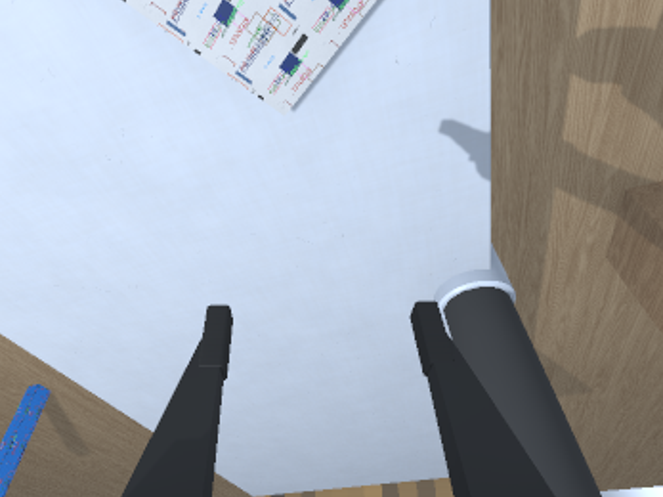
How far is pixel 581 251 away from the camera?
1468 millimetres

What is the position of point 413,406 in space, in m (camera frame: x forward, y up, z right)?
(0.737, -0.283, 0.142)

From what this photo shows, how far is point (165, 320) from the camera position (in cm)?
51.6

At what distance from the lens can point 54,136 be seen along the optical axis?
32.6 centimetres

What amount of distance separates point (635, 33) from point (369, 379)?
3.158 ft

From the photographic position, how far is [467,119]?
1.142ft

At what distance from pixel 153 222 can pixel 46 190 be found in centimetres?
10.0

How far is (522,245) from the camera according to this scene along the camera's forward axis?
1.429 m

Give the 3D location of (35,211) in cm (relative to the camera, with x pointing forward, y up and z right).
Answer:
(37.8, 3.6, -29.5)

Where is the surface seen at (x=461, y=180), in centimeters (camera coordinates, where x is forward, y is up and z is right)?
(39.2, 6.2, 11.8)

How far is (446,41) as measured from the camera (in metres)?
0.303

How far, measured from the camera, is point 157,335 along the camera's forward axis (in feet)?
1.769

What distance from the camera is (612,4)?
0.924 metres

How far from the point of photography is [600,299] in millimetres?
1672
